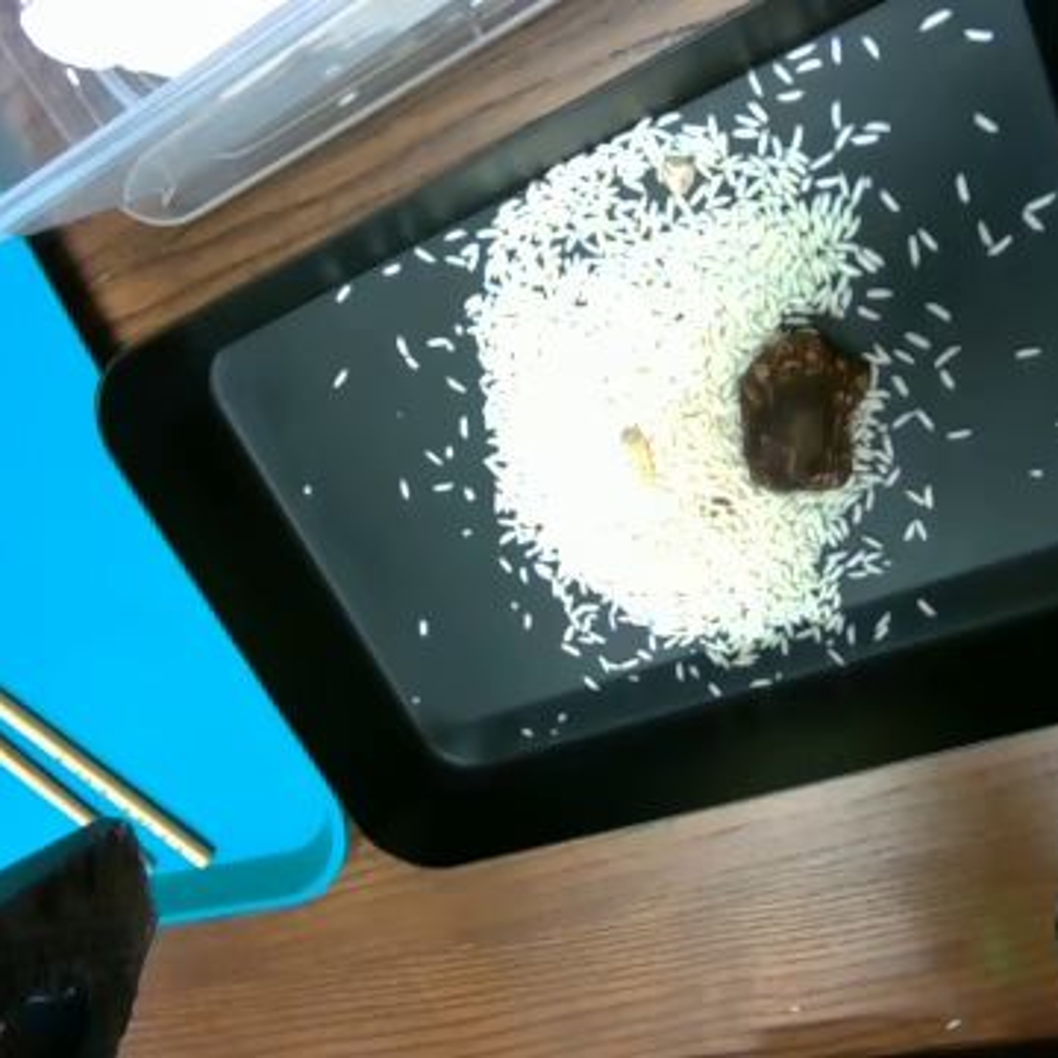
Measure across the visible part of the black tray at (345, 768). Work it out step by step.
Actual span ≈ 19.9 cm
Edges: (586, 96), (771, 792)
Apparent span = sqrt((771 - 586)^2 + (792 - 96)^2) = 720 px
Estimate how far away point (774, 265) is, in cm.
24.8
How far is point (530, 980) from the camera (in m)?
0.388
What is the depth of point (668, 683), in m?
0.310
